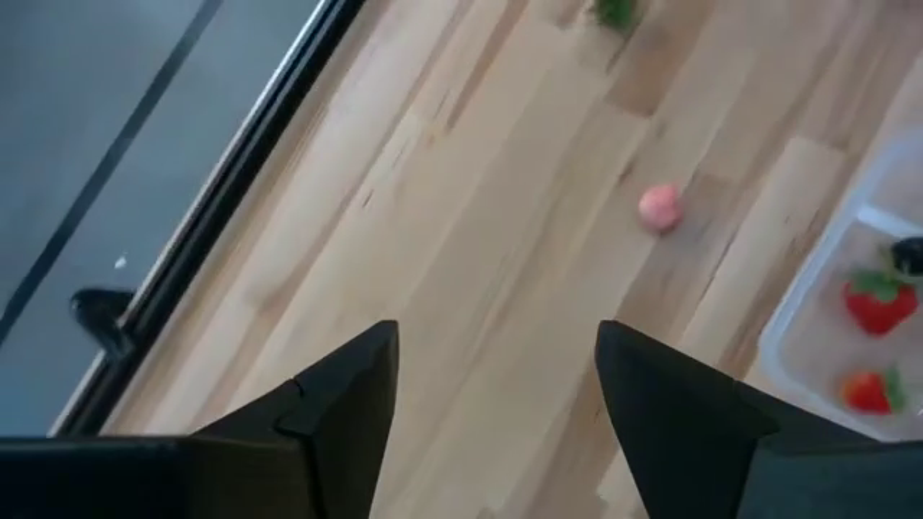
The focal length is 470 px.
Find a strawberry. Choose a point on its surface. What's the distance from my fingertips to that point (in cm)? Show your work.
Where the fingertips would meet: at (508, 345), depth: about 11.0 cm
Strawberry: at (873, 389), depth: about 27.2 cm
Ahead = object depth - fingertip depth = 27.2 - 11.0 = 16.2 cm
Right of the fingertips: about 23.0 cm
Down from the fingertips: about 5.5 cm
Distance = sqrt(ahead^2 + right^2 + down^2) = sqrt(16.2^2 + 23.0^2 + 5.5^2) = 28.7 cm
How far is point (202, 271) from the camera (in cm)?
40.6
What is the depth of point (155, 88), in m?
1.60
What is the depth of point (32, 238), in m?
1.60
